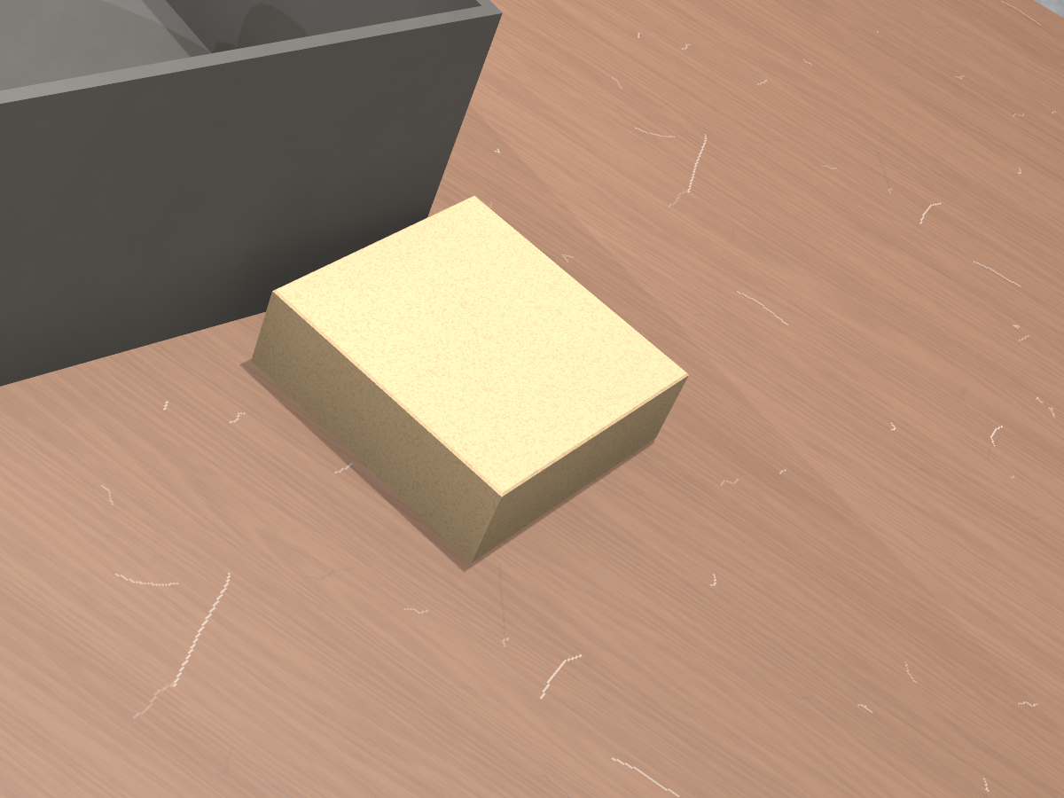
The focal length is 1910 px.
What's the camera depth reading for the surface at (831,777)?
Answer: 61.4 cm
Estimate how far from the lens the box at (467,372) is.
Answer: 64.1 cm
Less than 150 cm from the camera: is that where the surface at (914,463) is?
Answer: Yes
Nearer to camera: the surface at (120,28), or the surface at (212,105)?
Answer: The surface at (212,105)
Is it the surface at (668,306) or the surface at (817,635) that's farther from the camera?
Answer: The surface at (668,306)
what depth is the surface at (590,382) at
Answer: 65.7 cm
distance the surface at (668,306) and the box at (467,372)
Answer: 14.3 cm
